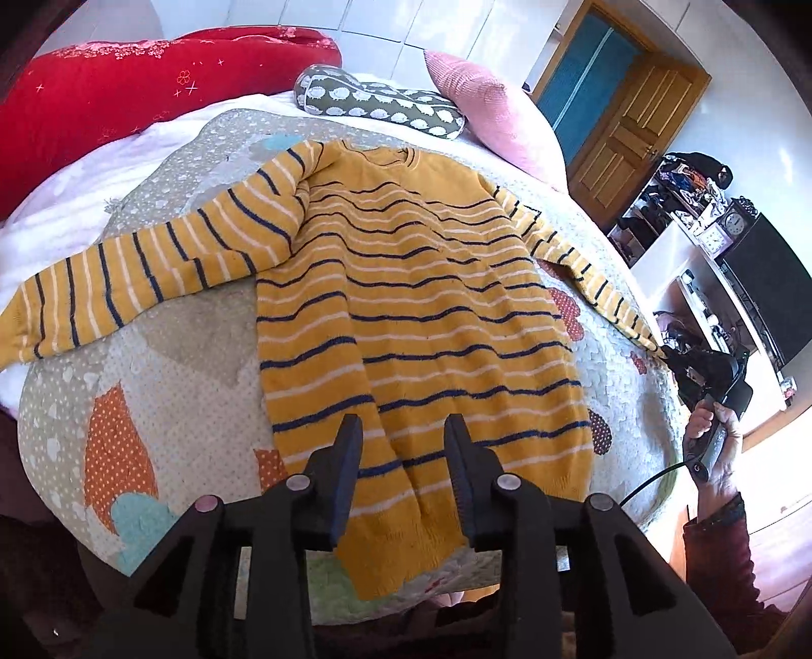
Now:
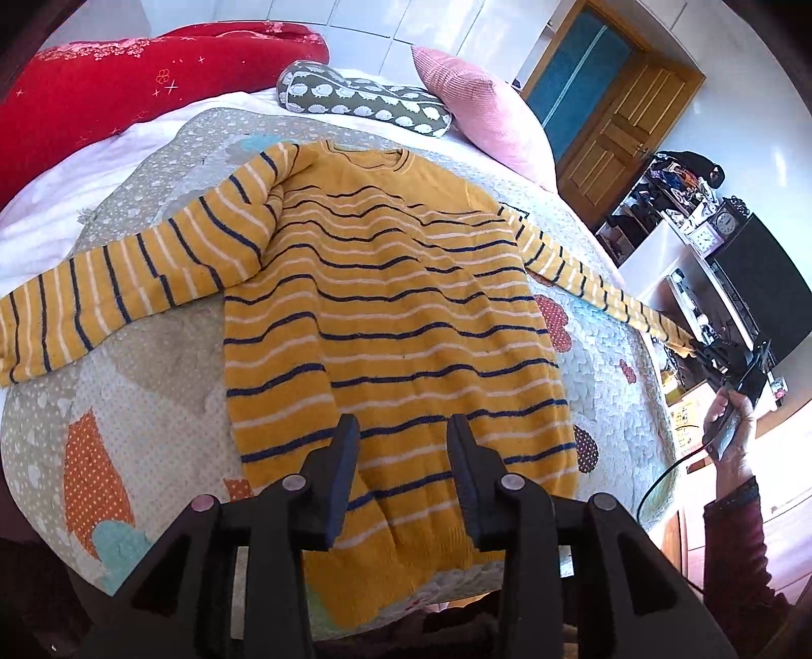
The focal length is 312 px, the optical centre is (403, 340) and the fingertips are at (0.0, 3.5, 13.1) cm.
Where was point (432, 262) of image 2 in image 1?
[451, 254]
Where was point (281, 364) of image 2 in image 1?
[314, 338]
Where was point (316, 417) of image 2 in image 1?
[348, 386]
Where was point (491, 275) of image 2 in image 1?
[505, 264]
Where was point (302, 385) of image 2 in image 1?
[334, 358]
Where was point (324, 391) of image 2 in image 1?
[356, 361]
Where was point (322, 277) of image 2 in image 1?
[350, 264]
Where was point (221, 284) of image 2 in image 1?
[253, 267]
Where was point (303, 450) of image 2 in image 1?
[334, 419]
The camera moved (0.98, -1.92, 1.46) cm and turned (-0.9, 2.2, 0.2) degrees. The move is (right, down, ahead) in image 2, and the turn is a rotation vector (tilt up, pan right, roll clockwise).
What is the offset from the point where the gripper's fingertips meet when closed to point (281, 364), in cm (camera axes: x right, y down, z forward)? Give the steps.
Match in image 1: (314, 338)
Lens distortion: small
With the camera's turn undone = (314, 338) rotated by (0.9, -2.2, -0.2) degrees = (301, 333)
Parallax in y = 333 - 364 = -31 px
Pixels from centre = 333 - 340 = -7 px
Depth = (focal length × move down - pixels from centre × move ahead) / parallax = (312 × (-1.92) - (-7) × 1.46) / (-31) = (-599.04 - (-10.22)) / (-31) = -588.82 / (-31) = 19.0 cm
Right of the camera ≈ -7.8 cm
Down from the camera ≈ 1.5 cm
Offset = (right, down, depth) - fingertips = (-7.8, 1.5, 19.0) - (0.0, 3.5, 13.1) = (-7.8, -2.0, 5.9) cm
Between the fingers? no
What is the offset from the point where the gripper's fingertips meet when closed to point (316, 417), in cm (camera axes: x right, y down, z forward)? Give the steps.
Match in image 1: (348, 386)
Lens distortion: too large to triangulate
Depth ≈ 17.7 cm
Right of the camera ≈ -5.2 cm
Down from the camera ≈ 4.6 cm
Offset = (right, down, depth) - fingertips = (-5.2, 4.6, 17.7) - (0.0, 3.5, 13.1) = (-5.2, 1.1, 4.6) cm
Between the fingers? no
